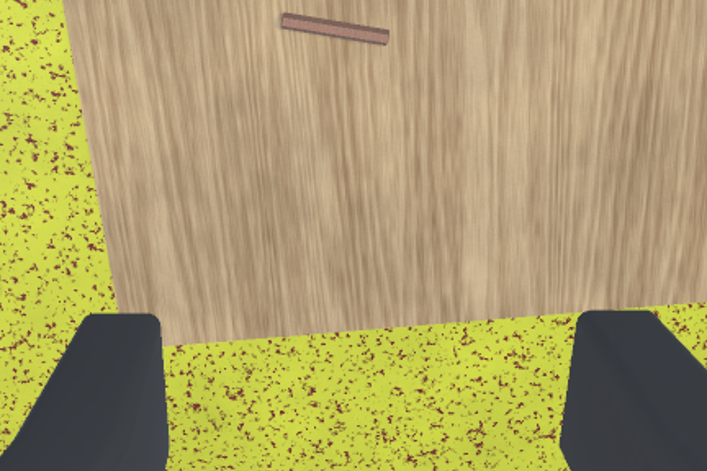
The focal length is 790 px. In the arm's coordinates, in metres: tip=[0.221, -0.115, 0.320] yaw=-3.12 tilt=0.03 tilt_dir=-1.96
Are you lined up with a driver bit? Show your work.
Driver bit: at (334, 28)
Going straight down, the gripper lands at: (299, 17)
Error right in the image ~ 0.016 m
Error up in the image ~ -0.005 m
Image right, in the arm's axes = (cos(yaw), sin(yaw)) = (cos(-3.12), sin(-3.12)) = (-1.000, -0.022)
Image up, in the arm's axes = (-sin(yaw), cos(yaw)) = (0.022, -1.000)
Move = error right * image right + error up * image up = 0.016 * (-1.000, -0.022) + (-0.005) * (0.022, -1.000) = (-0.016, 0.005) m
Target = tip + move = (0.221, -0.115) + (-0.016, 0.005) = (0.205, -0.110) m
Length of the move = sqrt((-0.016)**2 + 0.005**2) = 0.017 m
Lined up (within 0.02 m)? 0.017 < 0.02, so yes
